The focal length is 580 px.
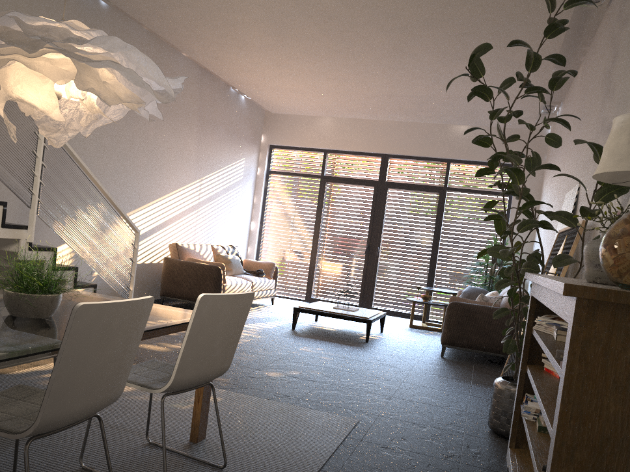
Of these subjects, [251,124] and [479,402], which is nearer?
[479,402]

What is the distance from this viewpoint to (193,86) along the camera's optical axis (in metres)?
8.59

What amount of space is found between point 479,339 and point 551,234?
1.62m

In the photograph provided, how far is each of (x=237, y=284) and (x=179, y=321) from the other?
5429mm

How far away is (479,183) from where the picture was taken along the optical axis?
10184 mm

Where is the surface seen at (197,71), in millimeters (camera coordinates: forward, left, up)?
(8646, 1738, 2433)

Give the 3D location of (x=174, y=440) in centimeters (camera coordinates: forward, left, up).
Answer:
(311, 77, -113)

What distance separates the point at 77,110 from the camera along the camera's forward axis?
8.89 feet

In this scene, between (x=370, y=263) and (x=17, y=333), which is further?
(x=370, y=263)

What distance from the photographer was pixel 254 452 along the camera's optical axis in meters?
3.09

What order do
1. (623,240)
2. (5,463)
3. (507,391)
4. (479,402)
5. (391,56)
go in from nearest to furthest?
(623,240)
(5,463)
(507,391)
(479,402)
(391,56)

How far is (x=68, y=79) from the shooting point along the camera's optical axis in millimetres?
2334

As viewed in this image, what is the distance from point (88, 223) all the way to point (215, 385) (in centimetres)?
202

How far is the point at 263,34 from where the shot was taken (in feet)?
21.7

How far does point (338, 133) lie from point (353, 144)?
34cm

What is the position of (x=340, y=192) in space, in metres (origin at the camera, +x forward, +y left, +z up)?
(10.90, -0.47, 0.81)

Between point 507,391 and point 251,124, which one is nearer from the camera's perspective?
point 507,391

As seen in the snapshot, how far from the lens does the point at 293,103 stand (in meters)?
9.81

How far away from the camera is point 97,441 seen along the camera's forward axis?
297cm

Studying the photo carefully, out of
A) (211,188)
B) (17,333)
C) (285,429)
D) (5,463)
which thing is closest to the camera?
(17,333)

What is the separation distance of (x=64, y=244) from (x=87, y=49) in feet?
13.8

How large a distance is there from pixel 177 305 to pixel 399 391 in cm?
440

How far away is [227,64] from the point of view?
8002 millimetres
